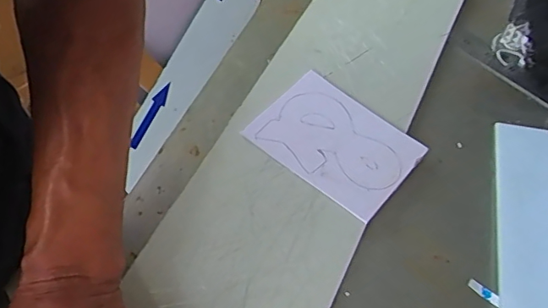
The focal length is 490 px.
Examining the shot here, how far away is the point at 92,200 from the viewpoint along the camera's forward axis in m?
0.288

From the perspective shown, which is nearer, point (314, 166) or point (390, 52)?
point (314, 166)

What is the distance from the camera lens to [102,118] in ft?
0.961

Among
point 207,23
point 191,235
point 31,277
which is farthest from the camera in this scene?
point 207,23

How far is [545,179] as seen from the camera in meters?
0.408

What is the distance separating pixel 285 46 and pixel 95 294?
278 millimetres

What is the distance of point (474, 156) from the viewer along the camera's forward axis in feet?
1.374

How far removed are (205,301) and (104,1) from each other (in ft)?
0.669

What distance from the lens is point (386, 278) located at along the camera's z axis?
356 millimetres

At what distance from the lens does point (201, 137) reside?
416 millimetres

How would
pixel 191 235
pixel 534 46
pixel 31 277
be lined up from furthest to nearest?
pixel 534 46
pixel 191 235
pixel 31 277

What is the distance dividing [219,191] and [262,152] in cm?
5.0

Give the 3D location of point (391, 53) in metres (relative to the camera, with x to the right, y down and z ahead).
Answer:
(0.110, -0.094, 0.465)

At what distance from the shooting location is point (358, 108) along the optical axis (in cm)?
42.6

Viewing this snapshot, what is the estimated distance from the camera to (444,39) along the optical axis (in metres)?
0.481

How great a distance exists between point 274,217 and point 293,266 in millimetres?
40

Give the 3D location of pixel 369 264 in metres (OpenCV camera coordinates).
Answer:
(0.070, 0.081, 0.363)

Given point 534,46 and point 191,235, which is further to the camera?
point 534,46

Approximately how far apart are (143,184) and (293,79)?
16.1 centimetres

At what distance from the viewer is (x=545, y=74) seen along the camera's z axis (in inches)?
17.93

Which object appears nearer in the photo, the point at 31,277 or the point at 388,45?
the point at 31,277

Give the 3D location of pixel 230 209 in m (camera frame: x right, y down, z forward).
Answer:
(-0.033, 0.042, 0.375)

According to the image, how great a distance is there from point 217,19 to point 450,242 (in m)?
1.282
